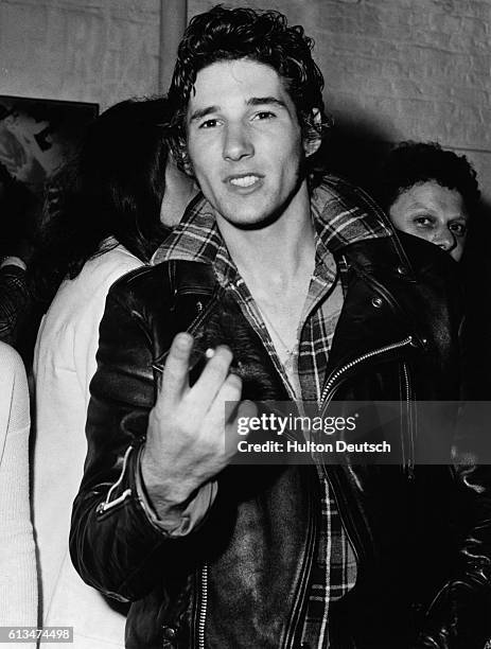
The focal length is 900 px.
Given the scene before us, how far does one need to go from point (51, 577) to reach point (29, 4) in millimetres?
2238

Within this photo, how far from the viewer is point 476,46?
149 inches

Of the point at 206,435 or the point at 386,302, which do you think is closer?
the point at 206,435

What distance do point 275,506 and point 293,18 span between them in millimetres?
2643

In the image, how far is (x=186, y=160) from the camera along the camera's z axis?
1675 millimetres

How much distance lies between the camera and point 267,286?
148 cm

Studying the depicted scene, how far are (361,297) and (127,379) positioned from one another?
1.28 feet

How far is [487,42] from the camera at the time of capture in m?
3.81

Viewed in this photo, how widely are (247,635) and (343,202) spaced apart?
0.74 metres

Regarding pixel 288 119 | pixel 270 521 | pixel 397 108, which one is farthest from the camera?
pixel 397 108

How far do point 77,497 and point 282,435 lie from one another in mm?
302

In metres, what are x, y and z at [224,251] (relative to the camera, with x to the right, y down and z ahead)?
(-0.03, -0.12, 1.48)

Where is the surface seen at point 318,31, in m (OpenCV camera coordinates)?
(0.29, -1.15, 3.53)

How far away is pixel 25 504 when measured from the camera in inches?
55.6

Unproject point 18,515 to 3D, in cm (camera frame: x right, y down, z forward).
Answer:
(-35, 30, 140)

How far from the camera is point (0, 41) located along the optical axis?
3090mm

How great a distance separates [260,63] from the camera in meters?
1.52

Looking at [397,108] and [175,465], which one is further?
[397,108]

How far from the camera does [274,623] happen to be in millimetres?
1227

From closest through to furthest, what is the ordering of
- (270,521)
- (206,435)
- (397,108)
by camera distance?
1. (206,435)
2. (270,521)
3. (397,108)

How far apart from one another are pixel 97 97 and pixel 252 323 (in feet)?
6.76

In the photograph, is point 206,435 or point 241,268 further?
point 241,268

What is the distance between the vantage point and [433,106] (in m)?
3.70
